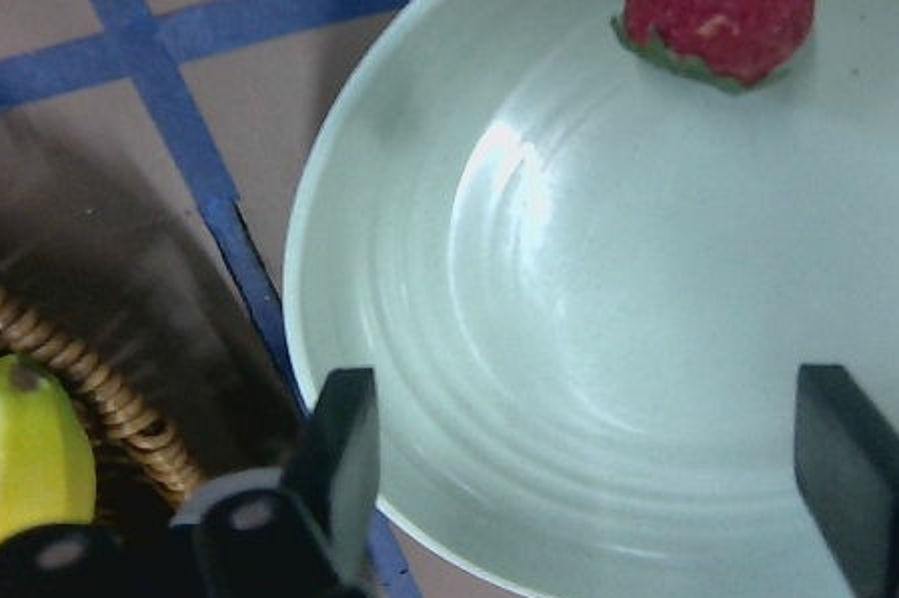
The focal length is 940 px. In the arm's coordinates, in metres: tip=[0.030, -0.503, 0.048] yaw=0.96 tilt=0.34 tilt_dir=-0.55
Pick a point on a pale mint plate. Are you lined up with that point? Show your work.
Pale mint plate: pixel (587, 255)
Where the gripper would land: (573, 243)
Gap right in the image ≈ 0.003 m
Gap up in the image ≈ -0.004 m
Image right, in the arm's axes = (cos(yaw), sin(yaw)) = (cos(0.96), sin(0.96)) = (0.574, 0.819)
Image up, in the arm's axes = (-sin(yaw), cos(yaw)) = (-0.819, 0.574)
Move = gap right * image right + gap up * image up = 0.003 * (0.574, 0.819) + (-0.004) * (-0.819, 0.574) = (0.005, 0.000) m
Goal = tip + move = (0.030, -0.503) + (0.005, 0.000) = (0.035, -0.503) m
Length of the move = sqrt(0.005^2 + 0.000^2) = 0.005 m
Lined up (within 0.02 m)? 0.005 < 0.02, so yes
